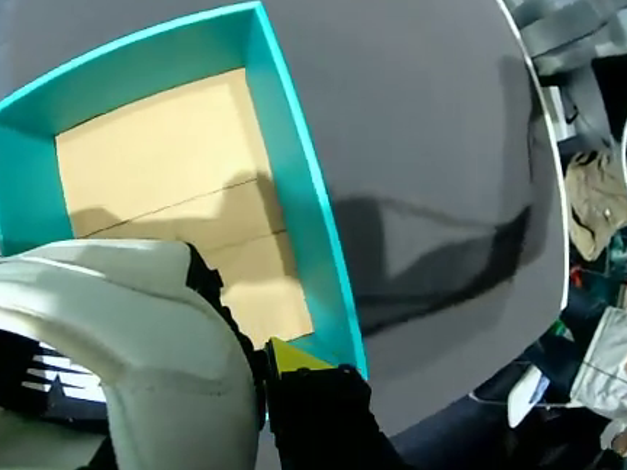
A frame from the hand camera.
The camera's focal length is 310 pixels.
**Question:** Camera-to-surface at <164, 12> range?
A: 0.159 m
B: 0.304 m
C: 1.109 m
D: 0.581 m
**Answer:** B

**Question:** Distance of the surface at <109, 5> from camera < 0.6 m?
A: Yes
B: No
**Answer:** A

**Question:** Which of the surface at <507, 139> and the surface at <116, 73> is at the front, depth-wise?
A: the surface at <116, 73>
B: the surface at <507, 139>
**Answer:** A

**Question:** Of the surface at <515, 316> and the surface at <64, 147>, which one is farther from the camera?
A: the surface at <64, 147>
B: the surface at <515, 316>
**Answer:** B

